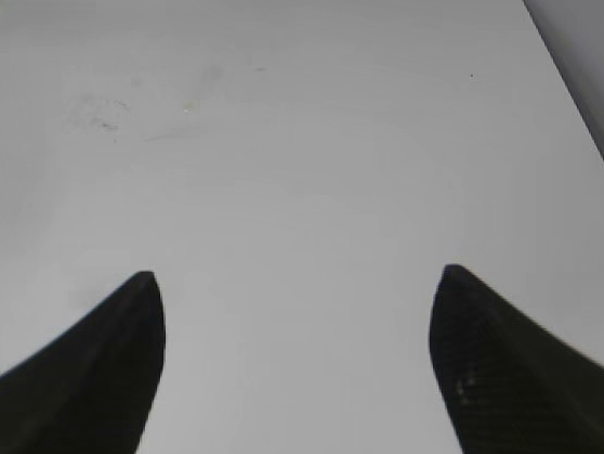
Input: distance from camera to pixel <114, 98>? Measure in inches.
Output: Close to 17.1 inches.
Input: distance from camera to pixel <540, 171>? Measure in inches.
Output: Close to 15.5 inches.
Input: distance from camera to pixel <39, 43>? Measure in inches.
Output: Close to 18.7 inches.
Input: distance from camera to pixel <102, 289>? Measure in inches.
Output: Close to 13.1 inches.
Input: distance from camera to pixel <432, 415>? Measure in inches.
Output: Close to 11.5 inches.
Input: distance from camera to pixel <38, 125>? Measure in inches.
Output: Close to 16.3 inches.
